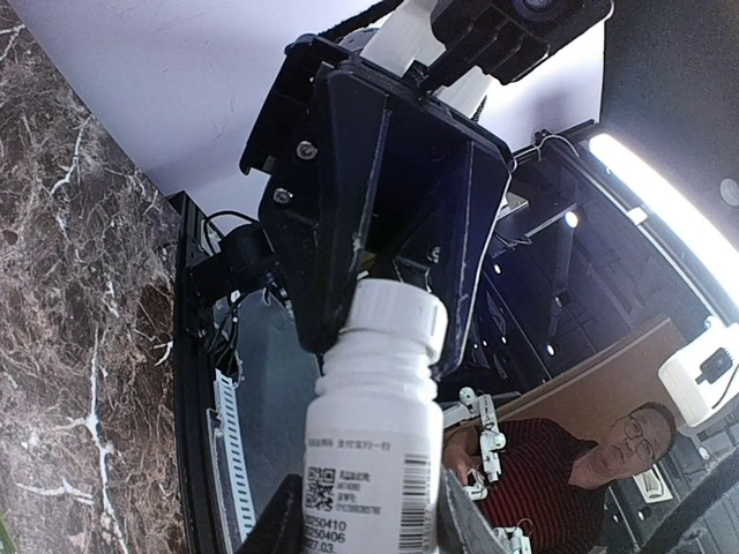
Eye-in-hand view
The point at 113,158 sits 0.470 meters from the camera.
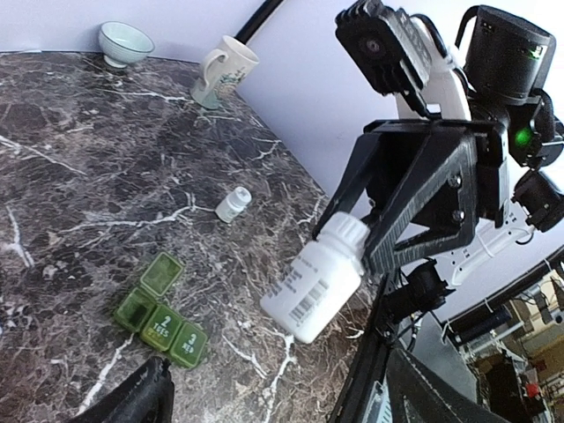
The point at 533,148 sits 0.185 meters from the camera.
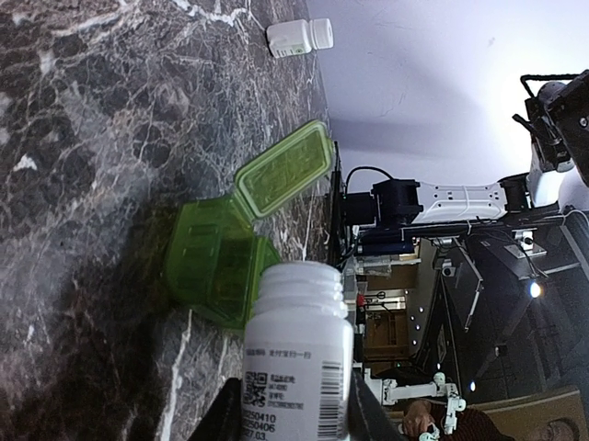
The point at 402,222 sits 0.541 meters from the camera.
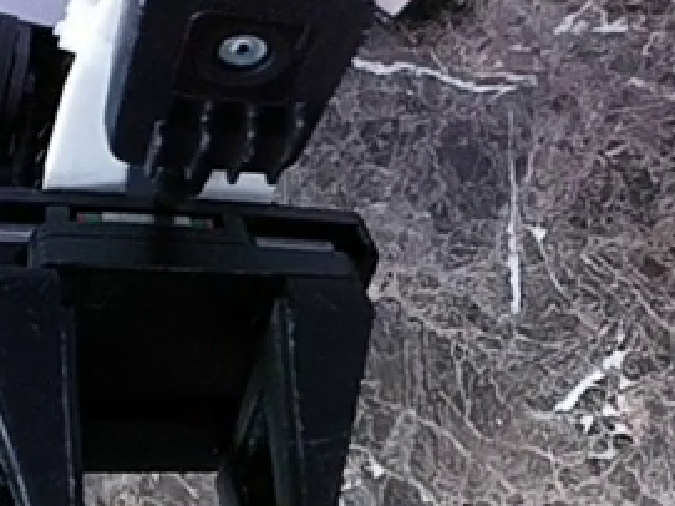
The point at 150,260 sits 0.168 meters from the camera.
